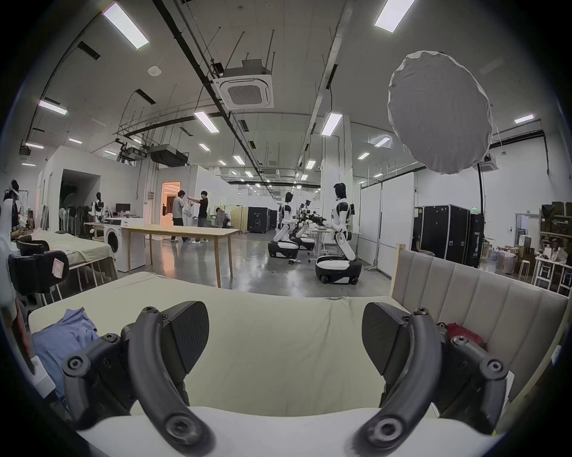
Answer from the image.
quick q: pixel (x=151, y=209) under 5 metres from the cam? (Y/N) N
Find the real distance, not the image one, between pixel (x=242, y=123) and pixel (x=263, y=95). The straight-line distance between pixel (x=242, y=123) and pixel (x=263, y=95) is 4.82 metres.
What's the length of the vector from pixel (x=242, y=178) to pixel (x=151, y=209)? The distance of pixel (x=242, y=178) from pixel (x=151, y=209) is about 4.94 metres.
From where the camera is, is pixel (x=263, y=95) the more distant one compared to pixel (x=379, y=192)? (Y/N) N
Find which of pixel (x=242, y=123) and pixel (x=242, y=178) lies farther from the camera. Checking pixel (x=242, y=123) against pixel (x=242, y=178), the farther from the camera turns out to be pixel (x=242, y=178).
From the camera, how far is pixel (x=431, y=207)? The estimated depth of pixel (x=431, y=207) from the camera is 3.13 metres.
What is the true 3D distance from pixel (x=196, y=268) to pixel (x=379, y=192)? The distance from pixel (x=196, y=268) to pixel (x=379, y=192) is 3.92 metres.
